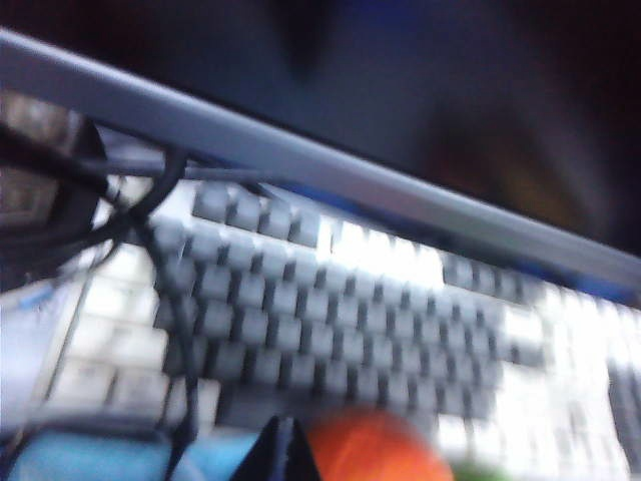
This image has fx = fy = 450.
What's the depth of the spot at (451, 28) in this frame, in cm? 9
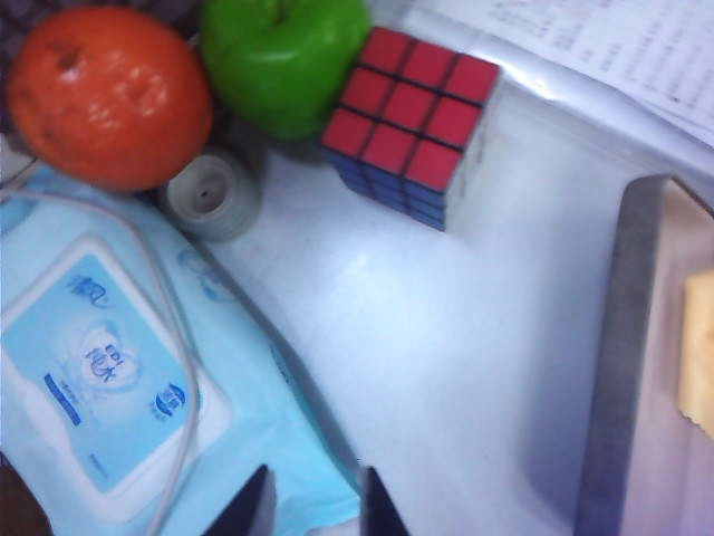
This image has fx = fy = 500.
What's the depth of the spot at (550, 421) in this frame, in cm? 23
